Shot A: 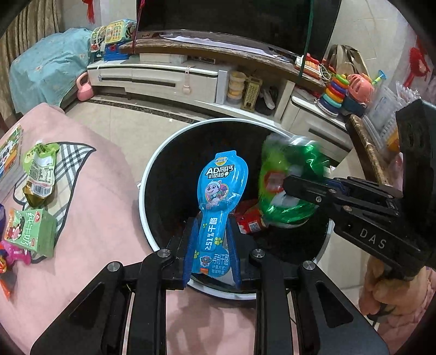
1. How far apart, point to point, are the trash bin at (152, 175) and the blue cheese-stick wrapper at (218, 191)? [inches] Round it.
About 3 inches
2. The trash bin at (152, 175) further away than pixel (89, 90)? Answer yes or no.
No
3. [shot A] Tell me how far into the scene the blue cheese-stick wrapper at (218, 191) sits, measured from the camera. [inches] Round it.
About 5 inches
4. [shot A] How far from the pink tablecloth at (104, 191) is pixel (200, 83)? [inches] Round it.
About 34 inches
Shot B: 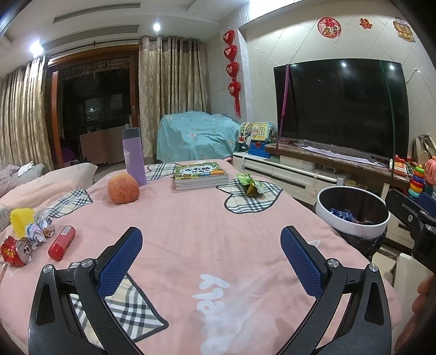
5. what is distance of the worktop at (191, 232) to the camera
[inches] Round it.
About 12 inches
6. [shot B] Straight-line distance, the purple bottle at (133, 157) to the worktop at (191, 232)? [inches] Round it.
About 13 inches
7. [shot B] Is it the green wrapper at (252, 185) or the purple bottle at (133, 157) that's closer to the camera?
The green wrapper
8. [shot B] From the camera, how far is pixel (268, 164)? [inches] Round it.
About 56 inches
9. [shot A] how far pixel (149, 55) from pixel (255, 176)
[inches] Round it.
About 40 inches
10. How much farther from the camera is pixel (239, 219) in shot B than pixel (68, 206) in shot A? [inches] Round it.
7 inches
